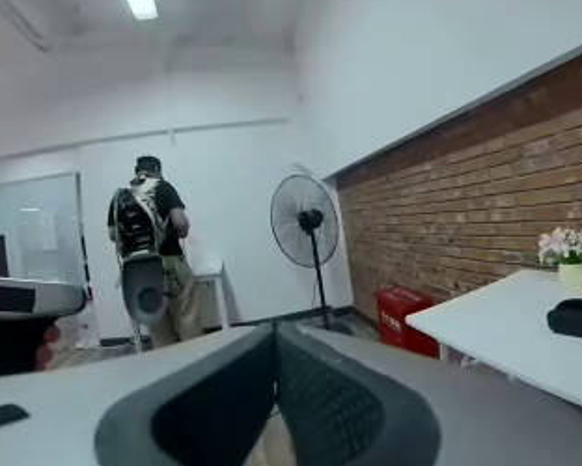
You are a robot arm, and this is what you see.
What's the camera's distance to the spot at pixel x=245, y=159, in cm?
279.8 cm.
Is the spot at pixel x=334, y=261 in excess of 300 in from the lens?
No.
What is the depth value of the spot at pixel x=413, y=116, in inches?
49.9 in.
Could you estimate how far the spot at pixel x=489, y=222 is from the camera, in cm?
111.6 cm.
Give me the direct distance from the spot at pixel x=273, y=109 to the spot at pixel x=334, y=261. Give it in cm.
174.8 cm.
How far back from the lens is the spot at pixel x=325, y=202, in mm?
2818 mm.
